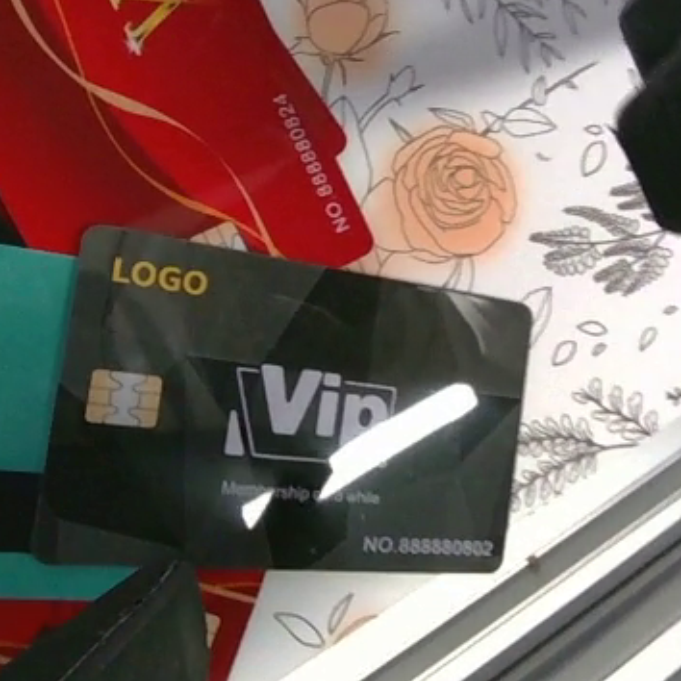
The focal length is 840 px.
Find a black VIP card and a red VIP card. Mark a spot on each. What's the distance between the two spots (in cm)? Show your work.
Black VIP card: pixel (287, 408), depth: about 14.8 cm
Red VIP card: pixel (214, 108), depth: about 14.5 cm
Offset in the image plane: about 5.4 cm
Depth offset = 14.8 - 14.5 = 0.3 cm
Straight-line distance = sqrt(offset in the image plane^2 + depth offset^2) = sqrt(5.4^2 + 0.3^2) = 5.4 cm
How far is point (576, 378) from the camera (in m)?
0.174
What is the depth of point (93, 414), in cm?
13.4
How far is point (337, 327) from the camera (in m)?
0.153
